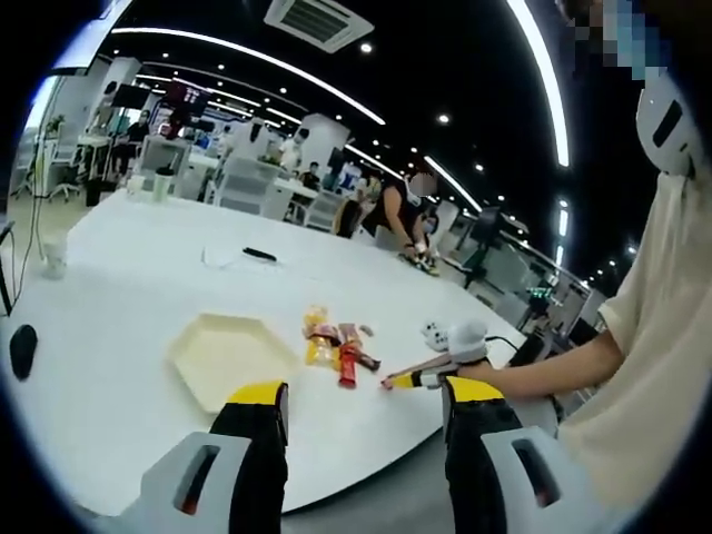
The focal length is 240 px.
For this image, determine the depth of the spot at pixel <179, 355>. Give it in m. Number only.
0.26
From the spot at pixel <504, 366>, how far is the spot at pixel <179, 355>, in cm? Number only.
105
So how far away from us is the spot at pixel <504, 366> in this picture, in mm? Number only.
787
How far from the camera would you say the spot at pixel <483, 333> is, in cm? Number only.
34
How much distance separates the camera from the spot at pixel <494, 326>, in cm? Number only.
127
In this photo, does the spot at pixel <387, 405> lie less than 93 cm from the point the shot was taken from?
yep
